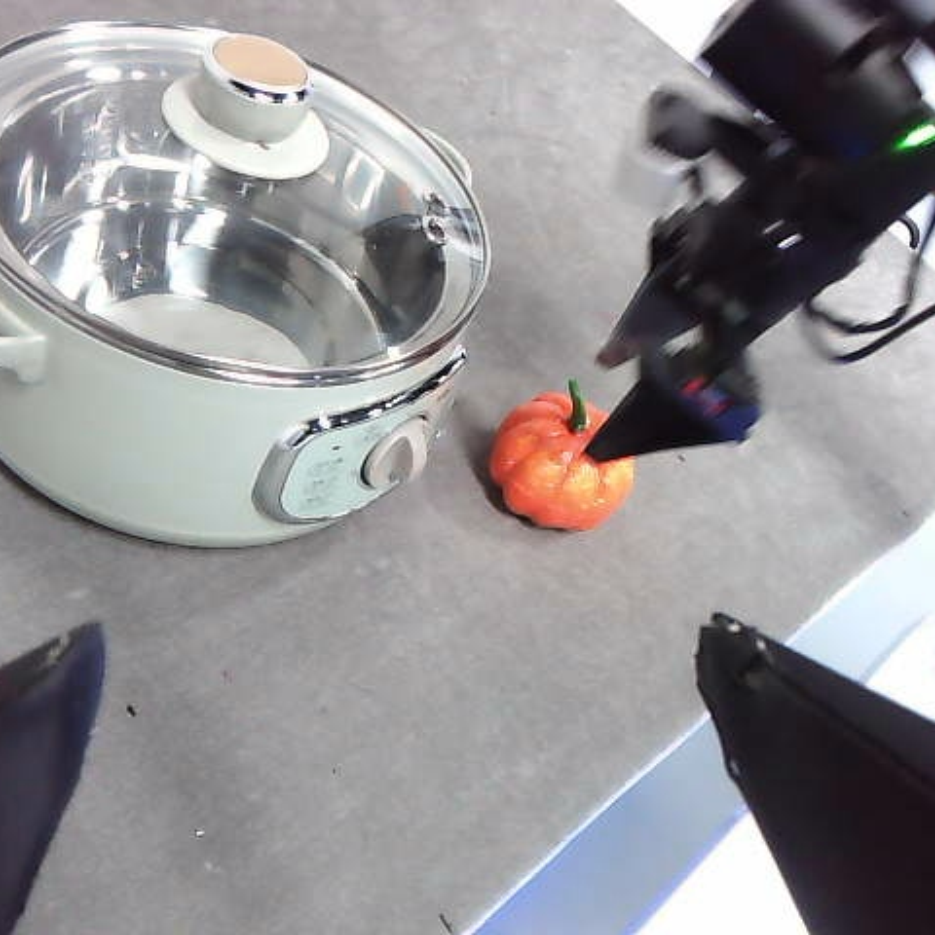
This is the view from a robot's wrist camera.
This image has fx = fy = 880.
> Would pushing the lid toward the gripper mean moving it rightward in the camera's view?
Yes.
> Suppose the pot at (207, 261) gets flicked horizontally so it leaves the picture as soon as possible. Does it go right or left?
Left.
> In pixel coordinates with the origin at the top-left and y increasing downward, which has the larger y value: the knob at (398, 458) or the lid?
The knob.
> Suppose the lid was the goal and the gripper had been traveling to the right as the camera sees it. Has it overshot or stopped short?
Overshot.
